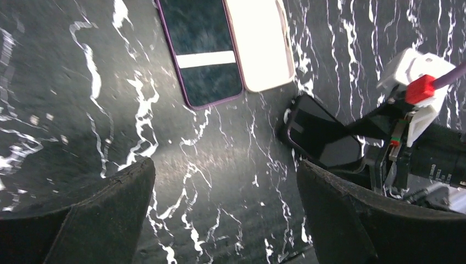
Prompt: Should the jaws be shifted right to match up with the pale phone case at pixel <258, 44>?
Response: yes

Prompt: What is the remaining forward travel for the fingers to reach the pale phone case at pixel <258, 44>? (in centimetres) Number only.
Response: 18.9

